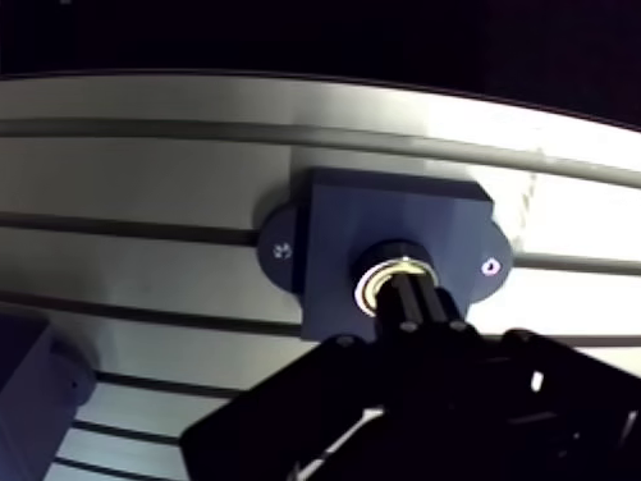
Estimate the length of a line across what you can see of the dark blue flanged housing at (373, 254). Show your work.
Real size ≈ 11.8 cm
Edges: (257, 254), (512, 254)
Size in pixels = 512 - 257 = 255 px
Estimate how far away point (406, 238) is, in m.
0.20
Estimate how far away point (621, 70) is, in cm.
19.5
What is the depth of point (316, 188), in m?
0.19
